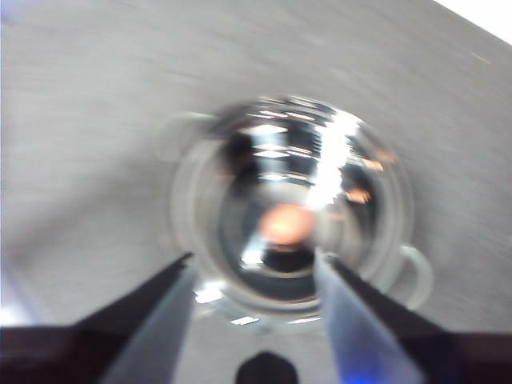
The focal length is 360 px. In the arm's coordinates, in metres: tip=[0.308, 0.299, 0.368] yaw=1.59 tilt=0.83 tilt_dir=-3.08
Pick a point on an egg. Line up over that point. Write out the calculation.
Egg: pixel (288, 223)
Spot straight below the gripper: (272, 341)
Gap right in the picture ≈ 0.018 m
Gap up in the picture ≈ 0.118 m
Picture right, in the arm's axes = (cos(yaw), sin(yaw)) = (cos(1.59), sin(1.59)) = (-0.019, 1.000)
Picture up, in the arm's axes = (-sin(yaw), cos(yaw)) = (-1.000, -0.019)
Move = gap right × picture right + gap up × picture up = 0.018 × (-0.019, 1.000) + 0.118 × (-1.000, -0.019) = (-0.118, 0.016) m
New position = tip + move = (0.308, 0.299) + (-0.118, 0.016) = (0.190, 0.315) m
Length of the move = √((-0.118)² + 0.016²) = 0.119 m
Lined up before moving (within 0.02 m)? 0.119 ≥ 0.02, so no
